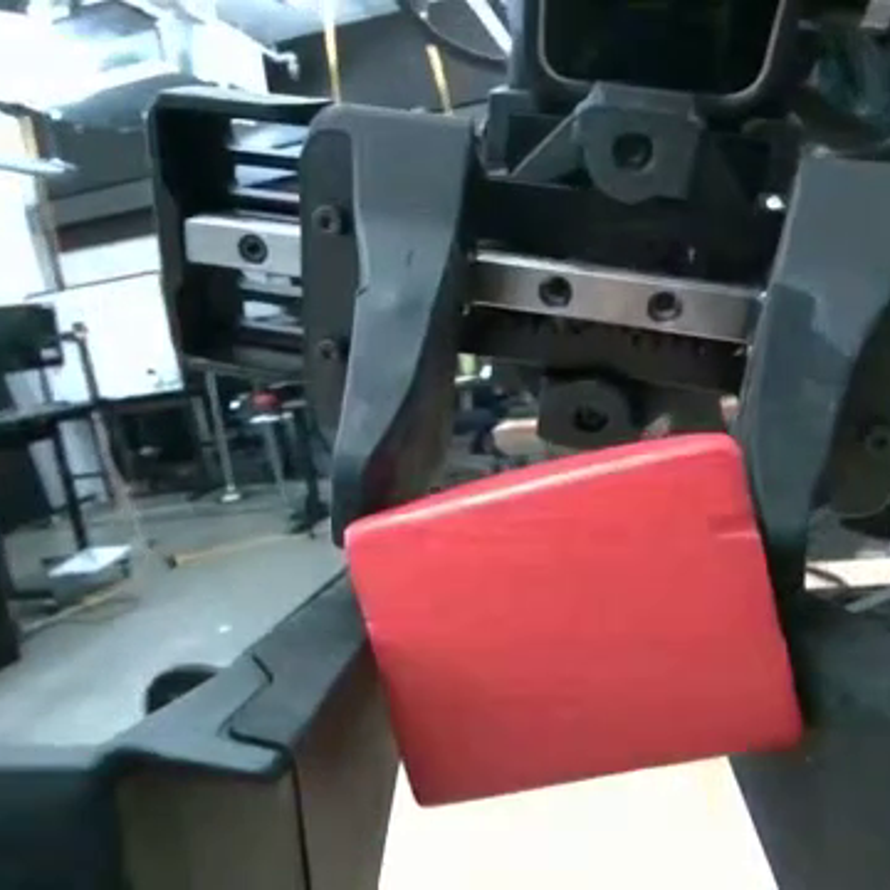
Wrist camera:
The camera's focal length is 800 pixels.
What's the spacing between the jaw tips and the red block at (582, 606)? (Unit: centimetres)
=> 2.8
